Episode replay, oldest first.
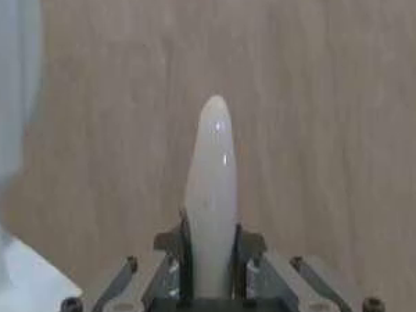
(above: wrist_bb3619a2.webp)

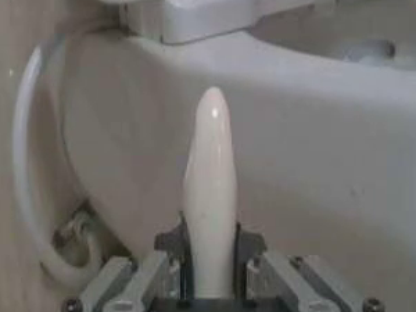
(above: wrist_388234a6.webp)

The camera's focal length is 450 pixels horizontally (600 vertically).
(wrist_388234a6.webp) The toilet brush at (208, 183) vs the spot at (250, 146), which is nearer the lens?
That's the toilet brush at (208, 183).
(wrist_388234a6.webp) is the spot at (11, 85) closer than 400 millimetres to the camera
Nope.
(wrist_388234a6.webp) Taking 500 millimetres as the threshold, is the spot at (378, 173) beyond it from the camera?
Nope.
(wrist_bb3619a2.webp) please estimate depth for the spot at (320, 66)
The camera is 446 millimetres from the spot at (320, 66).
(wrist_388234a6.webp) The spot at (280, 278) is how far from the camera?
I'd estimate 150 millimetres.
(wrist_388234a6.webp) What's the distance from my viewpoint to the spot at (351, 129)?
The spot at (351, 129) sits about 250 millimetres away.
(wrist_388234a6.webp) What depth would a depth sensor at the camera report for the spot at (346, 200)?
258 millimetres, roughly.
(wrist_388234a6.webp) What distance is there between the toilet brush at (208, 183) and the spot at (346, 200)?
About 104 millimetres.
